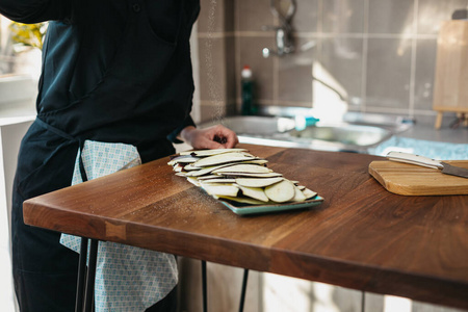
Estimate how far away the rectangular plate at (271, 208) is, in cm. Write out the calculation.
Edges: (223, 204), (323, 200)
True size ~ 16.0 cm
Size in the image = sqrt((323 - 223)**2 + (204 - 200)**2) = 100 px
Focal length ~ 570 px
Depth = focal length * true size / size in the image = 570 * 16.0 / 100 = 91.2 cm
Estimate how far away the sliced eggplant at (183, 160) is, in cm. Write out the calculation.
Edges: (167, 162), (199, 159)
True size ~ 6.5 cm
Size in the image = sqrt((199 - 167)**2 + (162 - 159)**2) = 32 px
Depth = focal length * true size / size in the image = 570 * 6.5 / 32 = 115.8 cm
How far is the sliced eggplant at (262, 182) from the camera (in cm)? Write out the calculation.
Edges: (235, 179), (284, 178)
True size ~ 8.4 cm
Size in the image = sqrt((284 - 235)**2 + (179 - 178)**2) = 49 px
Depth = focal length * true size / size in the image = 570 * 8.4 / 49 = 97.7 cm
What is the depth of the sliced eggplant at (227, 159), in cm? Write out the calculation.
Edges: (193, 164), (252, 155)
True size ~ 11.6 cm
Size in the image = sqrt((252 - 193)**2 + (164 - 155)**2) = 60 px
Depth = focal length * true size / size in the image = 570 * 11.6 / 60 = 110.2 cm
